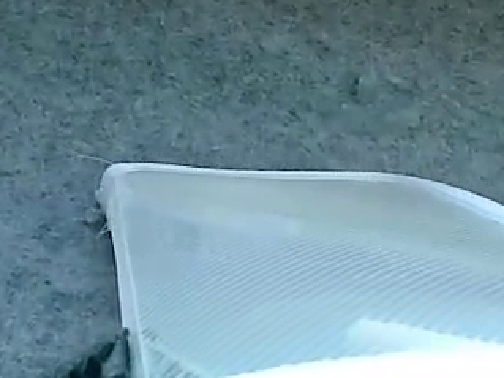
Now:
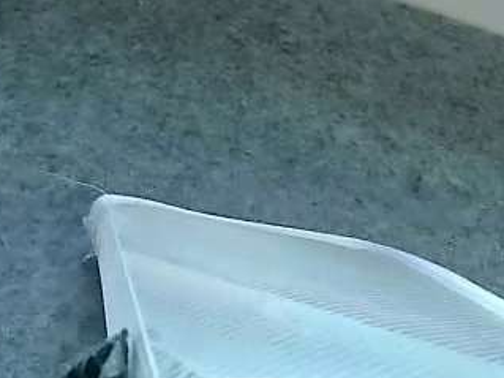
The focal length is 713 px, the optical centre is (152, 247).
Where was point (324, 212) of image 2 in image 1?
[258, 131]
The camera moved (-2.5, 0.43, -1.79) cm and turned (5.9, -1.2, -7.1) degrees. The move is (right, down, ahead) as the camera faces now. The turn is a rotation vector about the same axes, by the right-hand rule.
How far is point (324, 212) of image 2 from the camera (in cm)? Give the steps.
Same point in image 1: (258, 131)
Lens distortion: small
Corrected for the turn = (258, 131) rotated by (-5.9, 1.2, 7.1) degrees = (281, 220)
Parallax in x = 281 − 324 = -43 px
Pixels from centre = 281 − 152 = 129 px
Depth = (focal length × move right − pixels from centre × move ahead) / parallax = (713 × (-2.5) − 129 × (-1.79)) / (-43) = (-1782.5 − (-230.91)) / (-43) = -1551.59 / (-43) = 36.1 cm
